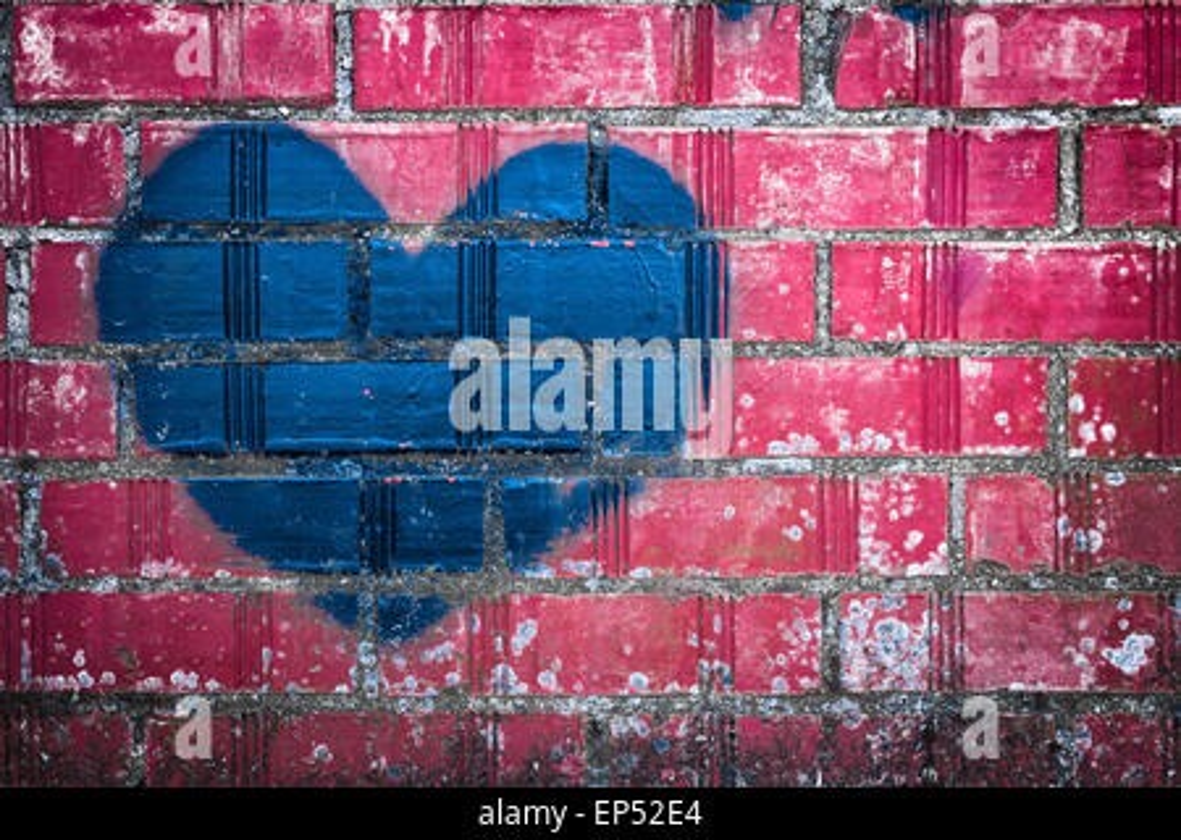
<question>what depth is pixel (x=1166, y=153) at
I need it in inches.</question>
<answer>Roughly 18.0 inches.</answer>
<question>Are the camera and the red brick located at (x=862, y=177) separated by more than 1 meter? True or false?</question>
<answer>false</answer>
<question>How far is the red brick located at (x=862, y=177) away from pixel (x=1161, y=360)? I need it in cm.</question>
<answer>Best guess: 19.9 centimeters.</answer>
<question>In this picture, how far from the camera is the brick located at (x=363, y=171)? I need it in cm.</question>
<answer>Somewhere near 46.1 centimeters.</answer>
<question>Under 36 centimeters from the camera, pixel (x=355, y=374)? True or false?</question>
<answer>false</answer>
